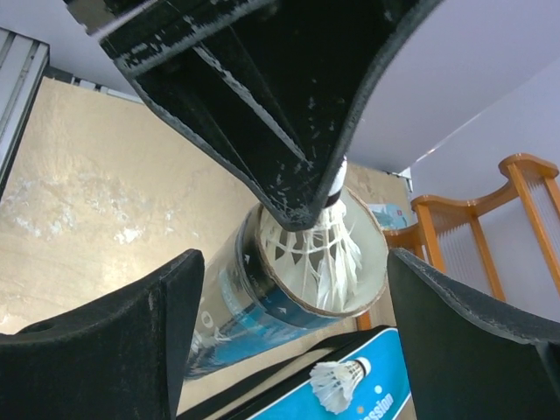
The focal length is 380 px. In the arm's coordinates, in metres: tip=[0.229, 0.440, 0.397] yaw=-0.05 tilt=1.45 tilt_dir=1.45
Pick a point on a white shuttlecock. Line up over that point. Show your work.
White shuttlecock: pixel (337, 376)
Where the gripper would land: (295, 254)
Offset right in the image ≈ 0.230 m
Offset up in the image ≈ 0.009 m (as if seen from straight overhead; perspective puts the point's pixel below the landing spot)
Image right, in the arm's axes = (cos(yaw), sin(yaw)) = (cos(-0.05), sin(-0.05)) = (0.999, -0.050)
Image up, in the arm's axes = (-sin(yaw), cos(yaw)) = (0.050, 0.999)
Move = offset right * image right + offset up * image up = 0.230 * (0.999, -0.050) + 0.009 * (0.050, 0.999) = (0.230, -0.003) m
Goal = tip + move = (0.229, 0.440) + (0.230, -0.003) = (0.459, 0.437) m
Distance to move = sqrt(0.230^2 + (-0.003)^2) = 0.230 m
Lined up before moving (within 0.02 m)? 0.230 >= 0.02, so no
